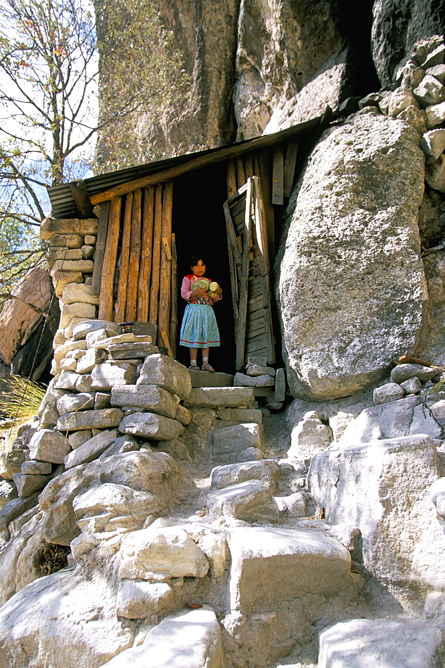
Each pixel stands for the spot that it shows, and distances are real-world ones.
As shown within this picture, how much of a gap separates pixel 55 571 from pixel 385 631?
7.85 ft

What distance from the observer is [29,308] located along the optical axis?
378 inches

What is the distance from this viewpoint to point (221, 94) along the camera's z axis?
10156mm

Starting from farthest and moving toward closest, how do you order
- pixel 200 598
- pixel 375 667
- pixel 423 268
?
pixel 423 268 > pixel 200 598 > pixel 375 667

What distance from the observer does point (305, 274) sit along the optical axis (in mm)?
5266

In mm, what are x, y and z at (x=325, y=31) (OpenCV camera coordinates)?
(1532, -4486, 7605)

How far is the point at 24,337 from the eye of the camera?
963cm

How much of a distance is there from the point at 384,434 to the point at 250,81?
7.85 m

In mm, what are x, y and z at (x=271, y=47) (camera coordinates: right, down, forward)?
(842, -4909, 8789)

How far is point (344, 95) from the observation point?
703cm

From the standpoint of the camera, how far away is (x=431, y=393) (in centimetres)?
412

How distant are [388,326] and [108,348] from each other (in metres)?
2.64

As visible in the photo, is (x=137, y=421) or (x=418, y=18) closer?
(x=137, y=421)

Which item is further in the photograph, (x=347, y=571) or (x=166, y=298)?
(x=166, y=298)

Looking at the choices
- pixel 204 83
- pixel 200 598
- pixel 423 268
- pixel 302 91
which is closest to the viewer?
pixel 200 598

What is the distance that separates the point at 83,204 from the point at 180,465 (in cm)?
359

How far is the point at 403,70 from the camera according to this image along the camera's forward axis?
5887mm

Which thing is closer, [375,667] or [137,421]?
[375,667]

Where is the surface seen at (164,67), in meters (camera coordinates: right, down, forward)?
(-1.23, -5.65, 10.88)

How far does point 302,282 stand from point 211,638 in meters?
3.52

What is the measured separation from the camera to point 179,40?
36.3ft

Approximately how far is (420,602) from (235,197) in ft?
17.6

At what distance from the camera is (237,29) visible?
10117mm
